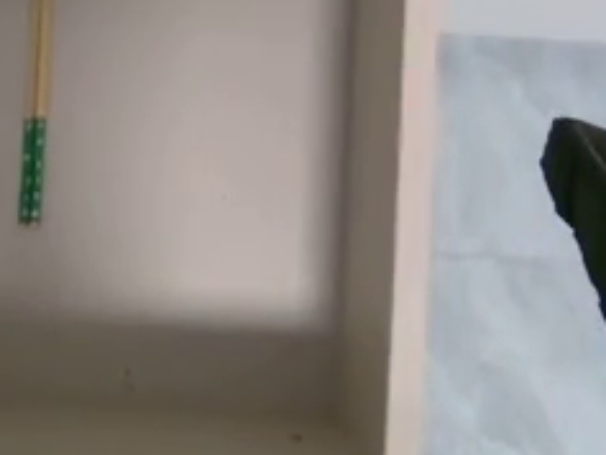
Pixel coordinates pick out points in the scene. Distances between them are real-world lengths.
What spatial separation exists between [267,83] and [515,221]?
0.47 metres

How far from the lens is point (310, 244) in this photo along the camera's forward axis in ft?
1.93

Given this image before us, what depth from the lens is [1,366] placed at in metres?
0.57

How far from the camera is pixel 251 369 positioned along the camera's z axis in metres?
0.59

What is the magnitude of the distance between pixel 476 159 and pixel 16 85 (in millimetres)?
559

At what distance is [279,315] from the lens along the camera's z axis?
1.931 feet

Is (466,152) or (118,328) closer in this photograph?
(118,328)

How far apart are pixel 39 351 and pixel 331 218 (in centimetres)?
22.3

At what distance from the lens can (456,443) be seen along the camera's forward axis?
0.99 metres

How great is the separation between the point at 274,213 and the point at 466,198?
42.1 cm

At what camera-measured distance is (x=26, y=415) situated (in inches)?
20.57

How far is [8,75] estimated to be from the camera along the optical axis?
55.0 cm

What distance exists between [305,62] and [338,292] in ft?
0.53

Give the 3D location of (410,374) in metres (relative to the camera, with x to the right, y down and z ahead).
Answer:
(0.054, 0.076, 0.458)

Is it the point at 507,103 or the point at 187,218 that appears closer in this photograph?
the point at 187,218

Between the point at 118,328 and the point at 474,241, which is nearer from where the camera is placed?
the point at 118,328

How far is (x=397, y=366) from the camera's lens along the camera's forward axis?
1.502 ft

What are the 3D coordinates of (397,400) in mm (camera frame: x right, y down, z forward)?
(47, 89, 456)

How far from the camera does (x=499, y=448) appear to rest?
1.00 meters

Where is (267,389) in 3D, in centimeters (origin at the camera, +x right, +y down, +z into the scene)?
(-2.7, 11.3, 59.4)

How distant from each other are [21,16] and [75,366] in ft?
0.81
